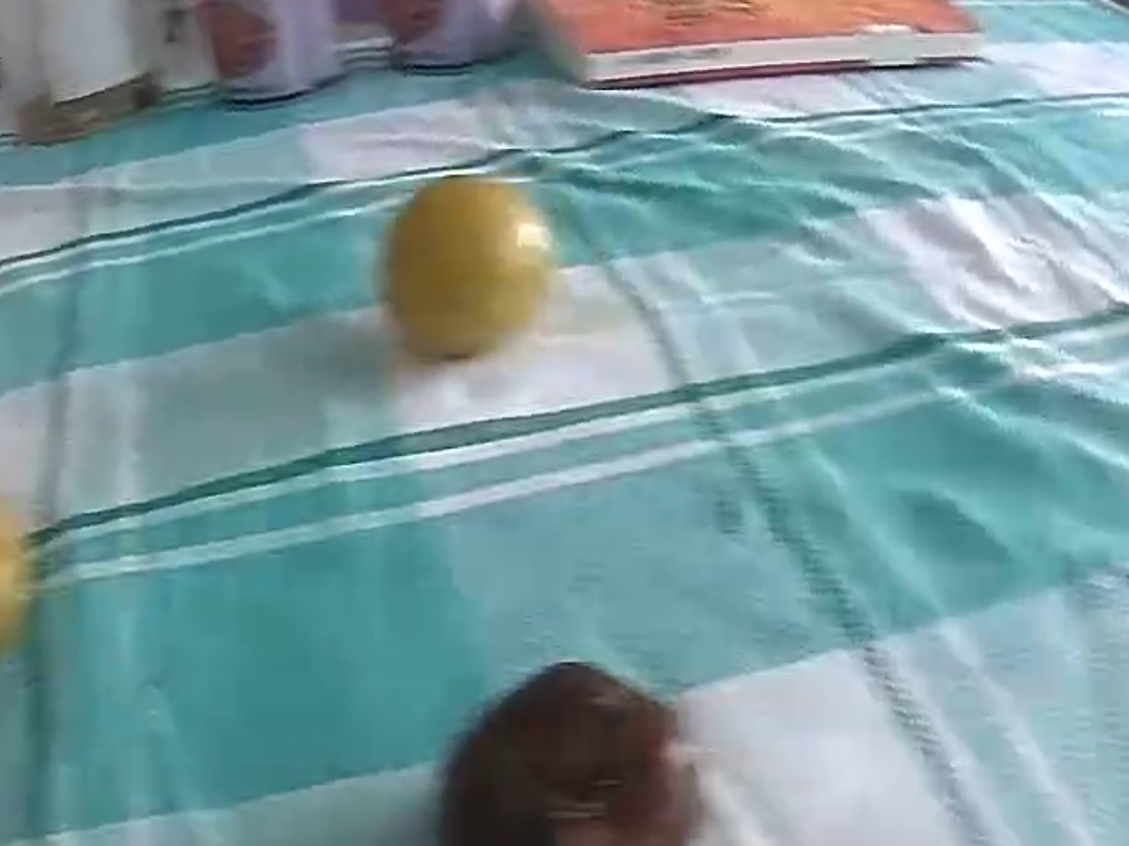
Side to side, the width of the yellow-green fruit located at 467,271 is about two inches.
